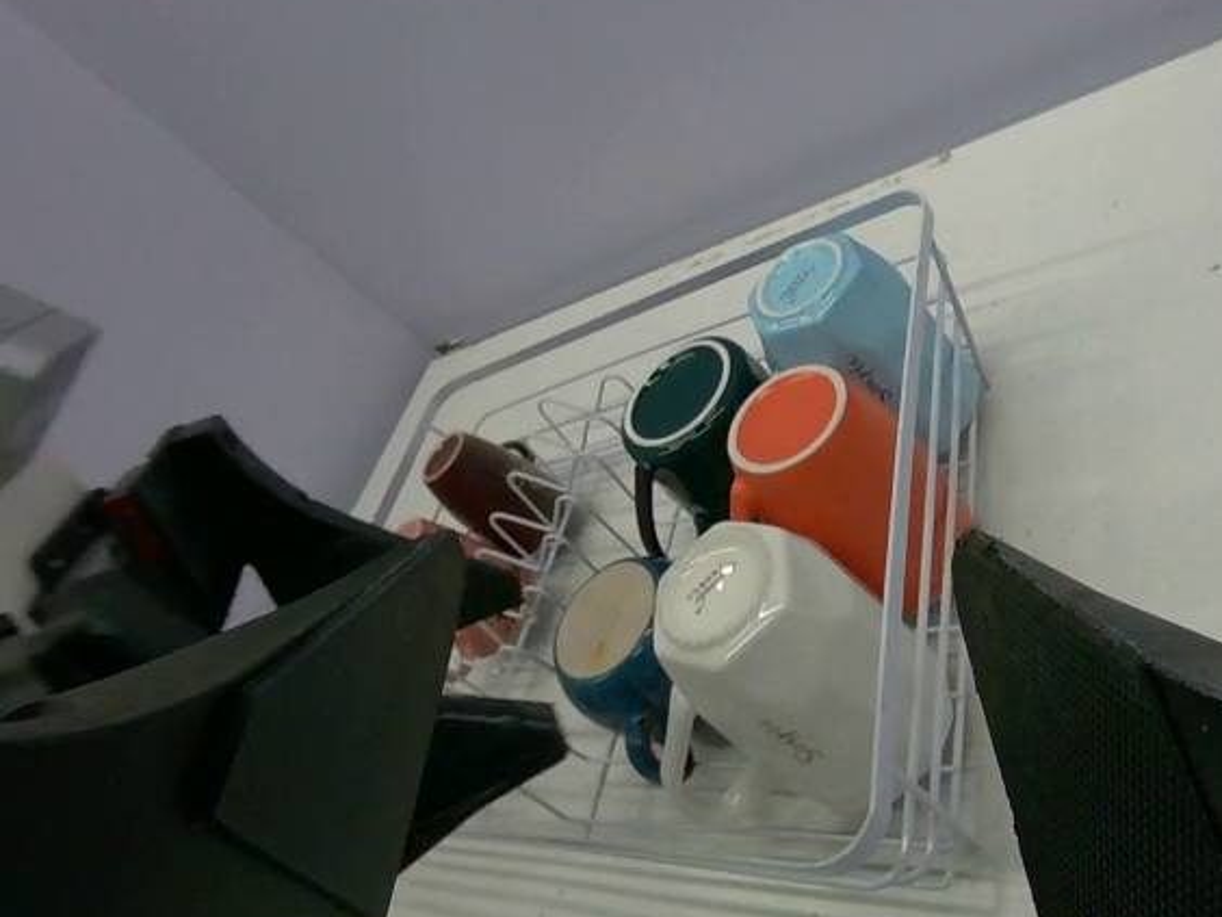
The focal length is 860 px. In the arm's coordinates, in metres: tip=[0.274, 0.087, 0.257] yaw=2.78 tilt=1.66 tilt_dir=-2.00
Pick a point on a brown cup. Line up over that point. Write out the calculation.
Brown cup: at (469, 469)
Going straight down, the gripper lands at: (1144, 900)
Offset right in the image ~ -0.301 m
Offset up in the image ~ 0.292 m
Image right, in the arm's axes = (cos(yaw), sin(yaw)) = (cos(2.78), sin(2.78)) = (-0.935, 0.354)
Image up, in the arm's axes = (-sin(yaw), cos(yaw)) = (-0.354, -0.935)
Move = offset right * image right + offset up * image up = -0.301 * (-0.935, 0.354) + 0.292 * (-0.354, -0.935) = (0.178, -0.380) m
Goal = tip + move = (0.274, 0.087) + (0.178, -0.380) = (0.452, -0.293) m
Length of the move = sqrt(0.178**2 + (-0.380)**2) = 0.420 m
Already lined up (within 0.02 m)? 0.420 >= 0.02, so no
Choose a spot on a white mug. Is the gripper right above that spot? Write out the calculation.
White mug: at (768, 631)
Going straight down, the gripper lands at: (1144, 900)
Offset right in the image ~ -0.059 m
Offset up in the image ~ 0.061 m
Image right, in the arm's axes = (cos(yaw), sin(yaw)) = (cos(2.78), sin(2.78)) = (-0.935, 0.354)
Image up, in the arm's axes = (-sin(yaw), cos(yaw)) = (-0.354, -0.935)
Move = offset right * image right + offset up * image up = -0.059 * (-0.935, 0.354) + 0.061 * (-0.354, -0.935) = (0.034, -0.078) m
Goal = tip + move = (0.274, 0.087) + (0.034, -0.078) = (0.308, 0.009) m
Length of the move = sqrt(0.034**2 + (-0.078)**2) = 0.085 m
Lined up (within 0.02 m)? 0.085 >= 0.02, so no
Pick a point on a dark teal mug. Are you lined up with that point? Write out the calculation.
Dark teal mug: at (681, 410)
Going straight down, the gripper lands at: (1144, 900)
Offset right in the image ~ -0.117 m
Offset up in the image ~ 0.224 m
Image right, in the arm's axes = (cos(yaw), sin(yaw)) = (cos(2.78), sin(2.78)) = (-0.935, 0.354)
Image up, in the arm's axes = (-sin(yaw), cos(yaw)) = (-0.354, -0.935)
Move = offset right * image right + offset up * image up = -0.117 * (-0.935, 0.354) + 0.224 * (-0.354, -0.935) = (0.030, -0.251) m
Goal = tip + move = (0.274, 0.087) + (0.030, -0.251) = (0.304, -0.164) m
Length of the move = sqrt(0.030**2 + (-0.251)**2) = 0.253 m
Lined up (within 0.02 m)? 0.253 >= 0.02, so no
